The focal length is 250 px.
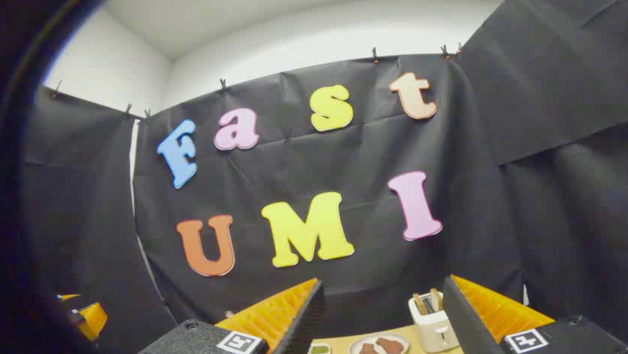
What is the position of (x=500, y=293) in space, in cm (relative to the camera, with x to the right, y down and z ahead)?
(82.7, 63.0, 75.3)

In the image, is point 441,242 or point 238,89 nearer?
point 441,242

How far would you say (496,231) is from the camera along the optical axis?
2.652ft

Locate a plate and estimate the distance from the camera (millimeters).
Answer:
[378, 347], 607 millimeters

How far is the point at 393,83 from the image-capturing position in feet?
3.457

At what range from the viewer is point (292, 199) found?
3.402 feet

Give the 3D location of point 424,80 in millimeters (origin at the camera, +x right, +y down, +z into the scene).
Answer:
(510, -557, 1022)

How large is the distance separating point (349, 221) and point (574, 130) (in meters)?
0.946

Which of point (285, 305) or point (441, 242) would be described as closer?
point (285, 305)

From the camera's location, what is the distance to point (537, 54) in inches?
17.80

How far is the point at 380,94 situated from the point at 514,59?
2.128 ft

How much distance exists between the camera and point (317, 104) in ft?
3.576

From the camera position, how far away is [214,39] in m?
1.647

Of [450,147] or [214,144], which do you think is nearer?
[450,147]

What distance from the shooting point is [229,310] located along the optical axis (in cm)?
94.1

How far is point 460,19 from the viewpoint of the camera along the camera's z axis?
3.680 ft

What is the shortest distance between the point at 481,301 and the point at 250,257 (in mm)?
1040

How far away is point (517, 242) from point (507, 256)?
0.299 feet
